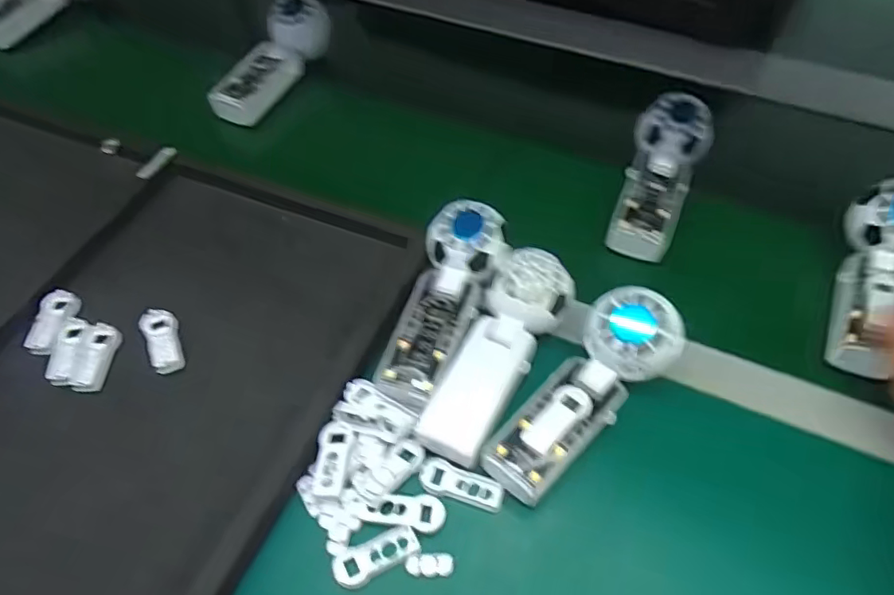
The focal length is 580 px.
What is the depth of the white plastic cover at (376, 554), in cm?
37.3
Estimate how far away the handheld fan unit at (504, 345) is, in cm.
41.9
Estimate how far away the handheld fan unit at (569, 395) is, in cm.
39.9
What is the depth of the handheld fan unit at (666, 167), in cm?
51.9
